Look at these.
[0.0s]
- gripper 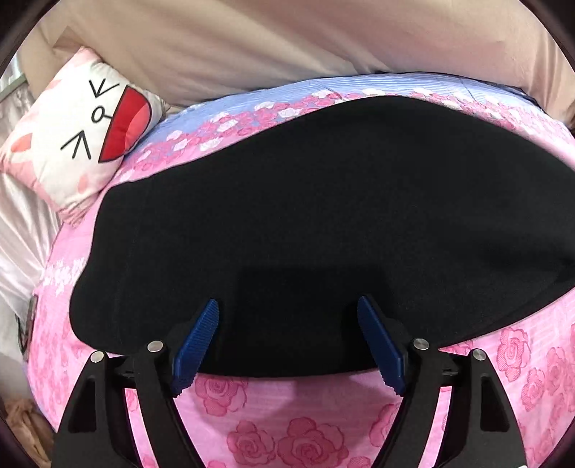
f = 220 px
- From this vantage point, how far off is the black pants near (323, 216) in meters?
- About 0.142 m from the camera.
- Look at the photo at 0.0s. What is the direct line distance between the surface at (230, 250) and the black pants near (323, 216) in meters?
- Approximately 0.064 m.
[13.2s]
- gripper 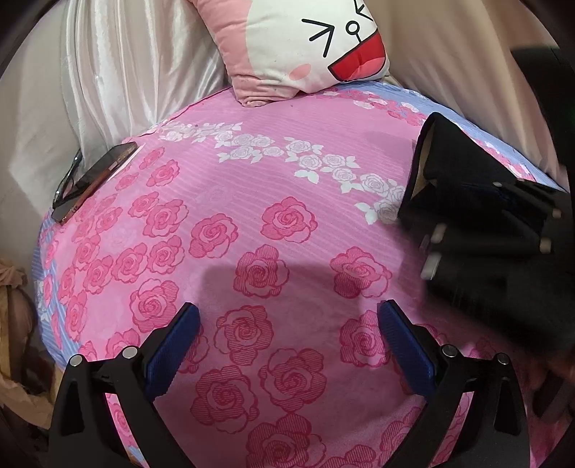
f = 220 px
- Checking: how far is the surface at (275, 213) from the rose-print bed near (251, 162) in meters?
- roughly 0.069 m
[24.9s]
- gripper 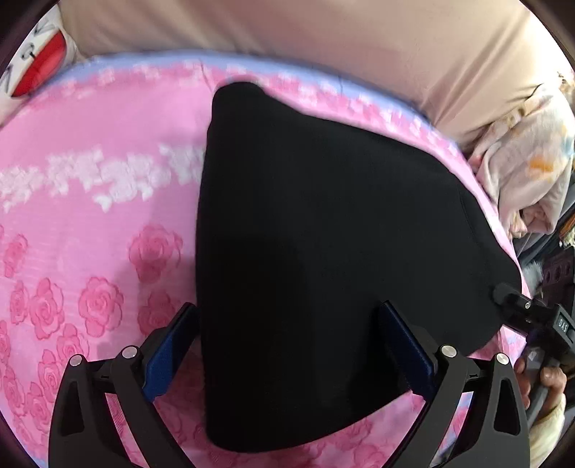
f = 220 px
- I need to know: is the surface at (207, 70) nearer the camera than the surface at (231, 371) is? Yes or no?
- no
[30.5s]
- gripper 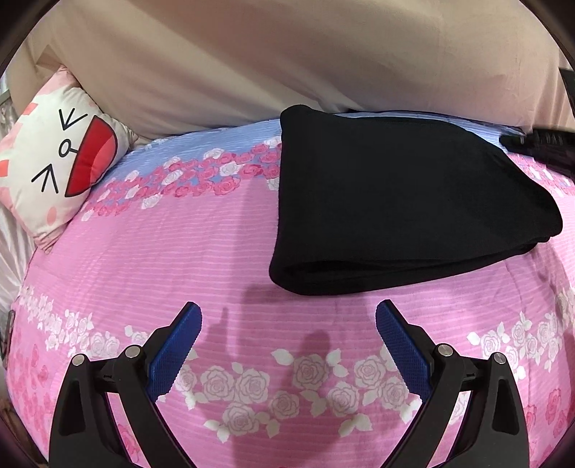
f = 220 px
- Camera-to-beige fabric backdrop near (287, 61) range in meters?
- The depth is 0.251 m.
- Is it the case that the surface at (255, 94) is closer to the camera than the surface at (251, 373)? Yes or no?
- no
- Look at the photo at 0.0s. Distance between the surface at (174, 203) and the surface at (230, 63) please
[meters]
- Looks like 0.337 m.
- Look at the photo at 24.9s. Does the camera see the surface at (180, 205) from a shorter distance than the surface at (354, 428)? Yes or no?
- no
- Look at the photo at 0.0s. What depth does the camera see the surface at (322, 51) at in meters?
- Close to 0.304 m.
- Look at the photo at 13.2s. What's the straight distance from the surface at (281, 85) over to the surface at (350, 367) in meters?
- Just about 0.368 m.
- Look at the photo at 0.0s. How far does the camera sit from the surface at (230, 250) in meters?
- Somewhere near 0.143 m.
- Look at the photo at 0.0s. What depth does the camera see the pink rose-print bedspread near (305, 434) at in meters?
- Depth: 0.083 m.
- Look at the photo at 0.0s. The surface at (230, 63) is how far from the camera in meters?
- The camera is 0.328 m from the surface at (230, 63).
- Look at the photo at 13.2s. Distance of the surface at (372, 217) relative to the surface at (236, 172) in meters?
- That's roughly 0.116 m.
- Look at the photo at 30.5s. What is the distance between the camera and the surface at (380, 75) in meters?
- Roughly 0.243 m.
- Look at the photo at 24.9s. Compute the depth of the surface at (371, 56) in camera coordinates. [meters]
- It's 0.337 m away.
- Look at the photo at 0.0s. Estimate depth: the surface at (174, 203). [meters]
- About 0.176 m.
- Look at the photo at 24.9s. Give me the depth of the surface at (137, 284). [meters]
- The camera is 0.103 m from the surface at (137, 284).
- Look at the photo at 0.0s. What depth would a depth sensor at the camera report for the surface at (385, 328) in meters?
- It's roughly 0.079 m from the lens.
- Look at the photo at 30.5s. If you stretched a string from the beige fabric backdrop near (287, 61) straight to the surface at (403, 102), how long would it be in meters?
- Around 0.197 m.
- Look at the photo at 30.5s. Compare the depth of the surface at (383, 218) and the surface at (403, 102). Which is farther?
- The surface at (403, 102) is farther.
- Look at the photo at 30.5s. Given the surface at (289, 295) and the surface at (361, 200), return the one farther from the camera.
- The surface at (289, 295) is further away.
